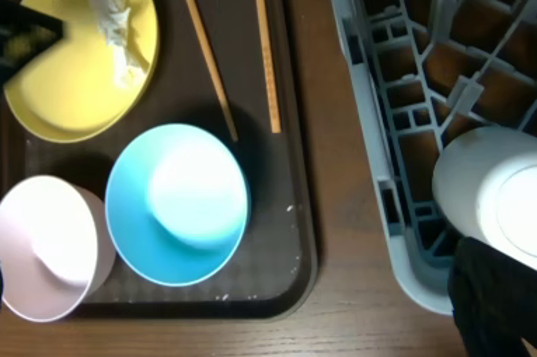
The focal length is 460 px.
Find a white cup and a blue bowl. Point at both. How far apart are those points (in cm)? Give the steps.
White cup: pixel (49, 240), depth ≈ 42.6 cm
Blue bowl: pixel (178, 191), depth ≈ 38.2 cm
Difference in the image plane ≈ 13.6 cm
Depth difference = 42.6 - 38.2 = 4.4 cm
Distance = sqrt(difference in the image plane^2 + depth difference^2) = sqrt(13.6^2 + 4.4^2) = 14.3 cm
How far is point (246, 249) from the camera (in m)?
0.359
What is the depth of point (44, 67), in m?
0.467
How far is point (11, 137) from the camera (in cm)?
47.2
